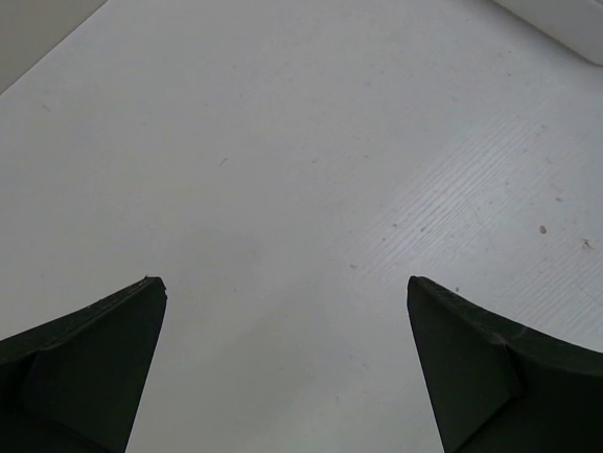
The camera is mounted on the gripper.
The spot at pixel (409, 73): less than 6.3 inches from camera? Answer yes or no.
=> No
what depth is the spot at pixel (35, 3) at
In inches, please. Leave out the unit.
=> 16.5
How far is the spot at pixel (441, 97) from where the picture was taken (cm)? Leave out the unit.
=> 32.6
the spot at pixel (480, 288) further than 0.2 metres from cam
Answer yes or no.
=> Yes
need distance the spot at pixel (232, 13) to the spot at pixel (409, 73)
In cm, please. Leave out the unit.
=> 19.2
